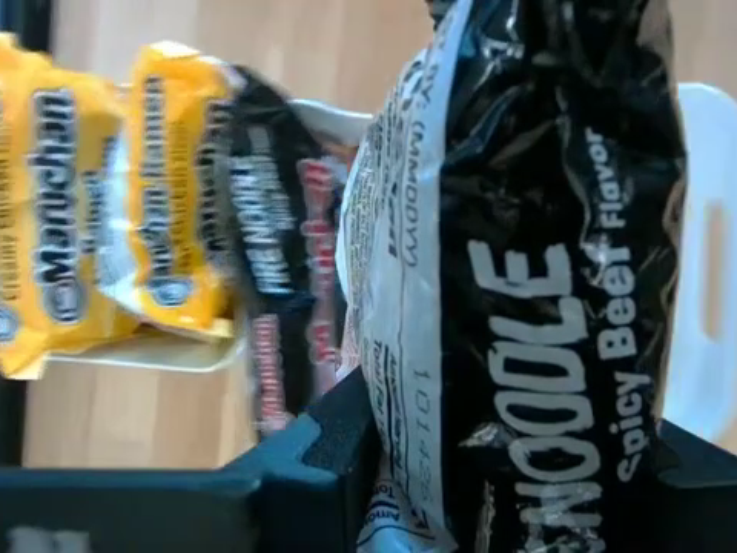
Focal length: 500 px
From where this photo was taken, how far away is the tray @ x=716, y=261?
10 inches

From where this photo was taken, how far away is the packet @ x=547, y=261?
2 inches

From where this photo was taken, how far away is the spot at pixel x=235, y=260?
8 inches

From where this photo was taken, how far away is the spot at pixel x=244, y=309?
8 inches

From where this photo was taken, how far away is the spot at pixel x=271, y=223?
8 inches

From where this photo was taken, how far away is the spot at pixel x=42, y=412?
14 inches

